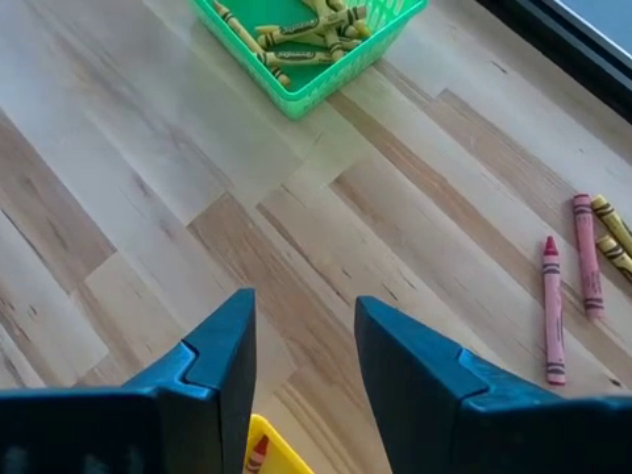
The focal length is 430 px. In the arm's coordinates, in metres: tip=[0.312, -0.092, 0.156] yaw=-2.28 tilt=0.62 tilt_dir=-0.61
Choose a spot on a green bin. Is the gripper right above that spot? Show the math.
Green bin: pixel (307, 38)
Where the gripper would land: (313, 334)
Gap right in the picture ≈ 0.000 m
Gap up in the picture ≈ 0.207 m
Picture right, in the arm's axes = (cos(yaw), sin(yaw)) = (cos(-2.28), sin(-2.28)) = (-0.651, -0.759)
Picture up, in the arm's axes = (-sin(yaw), cos(yaw)) = (0.759, -0.651)
Move = gap right × picture right + gap up × picture up = 0.000 × (-0.651, -0.759) + 0.207 × (0.759, -0.651) = (0.157, -0.135) m
New position = tip + move = (0.312, -0.092) + (0.157, -0.135) = (0.469, -0.227) m
Length of the move = √(0.157² + (-0.135)²) = 0.207 m
Lined up (within 0.02 m)? 0.207 ≥ 0.02, so no
